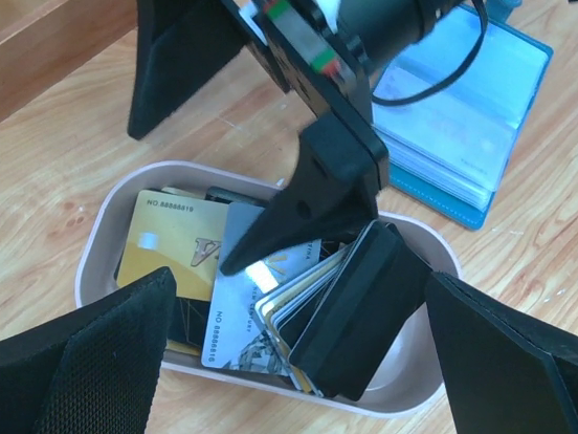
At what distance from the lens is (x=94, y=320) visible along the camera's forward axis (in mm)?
99

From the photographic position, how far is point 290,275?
241 millimetres

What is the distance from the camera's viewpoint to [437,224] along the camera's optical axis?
28.4cm

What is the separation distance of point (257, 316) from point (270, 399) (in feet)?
0.175

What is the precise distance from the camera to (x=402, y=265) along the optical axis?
245 mm

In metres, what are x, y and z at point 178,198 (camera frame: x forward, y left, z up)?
(0.251, 0.060, 0.010)

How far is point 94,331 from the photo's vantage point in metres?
0.095

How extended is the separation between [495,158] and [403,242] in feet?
0.304

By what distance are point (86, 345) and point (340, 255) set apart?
0.545ft

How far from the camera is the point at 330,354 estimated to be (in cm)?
23.1

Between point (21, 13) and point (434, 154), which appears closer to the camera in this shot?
point (434, 154)

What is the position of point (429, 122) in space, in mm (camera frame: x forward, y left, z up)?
(286, -90, 60)

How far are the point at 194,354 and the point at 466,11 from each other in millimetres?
295

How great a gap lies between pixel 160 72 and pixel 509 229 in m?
0.229

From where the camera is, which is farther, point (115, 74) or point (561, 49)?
point (561, 49)

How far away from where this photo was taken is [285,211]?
0.586 feet

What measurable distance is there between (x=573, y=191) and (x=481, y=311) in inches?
9.73

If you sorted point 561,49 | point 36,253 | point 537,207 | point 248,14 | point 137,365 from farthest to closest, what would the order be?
point 561,49, point 537,207, point 36,253, point 248,14, point 137,365

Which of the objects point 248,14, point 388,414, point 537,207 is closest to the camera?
point 248,14

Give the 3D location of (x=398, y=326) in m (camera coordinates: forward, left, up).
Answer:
(0.250, -0.061, -0.061)

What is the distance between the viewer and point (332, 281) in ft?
0.761

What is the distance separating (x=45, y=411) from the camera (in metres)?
0.077
